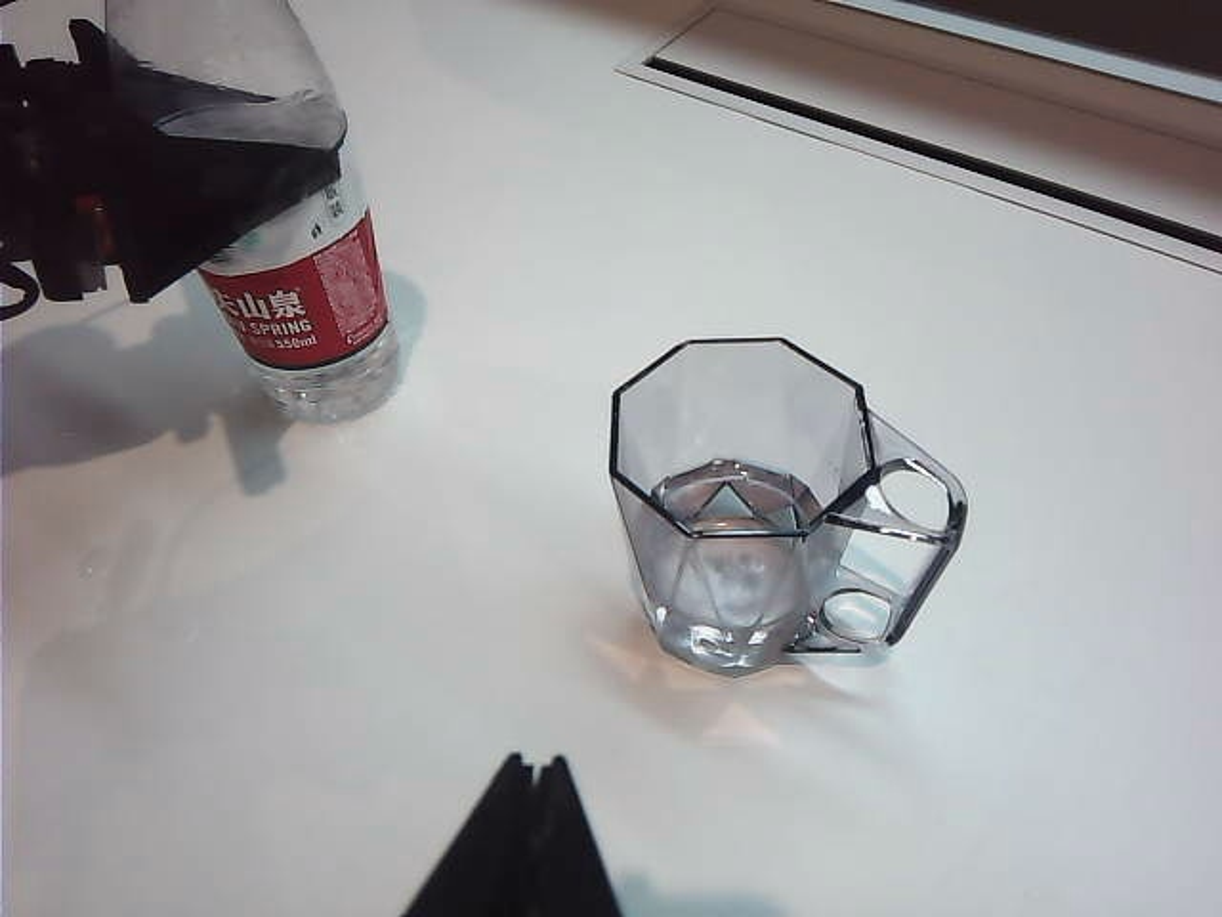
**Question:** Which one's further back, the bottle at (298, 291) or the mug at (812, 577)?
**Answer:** The bottle is further.

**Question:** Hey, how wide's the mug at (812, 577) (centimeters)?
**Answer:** Probably around 9.4 centimeters.

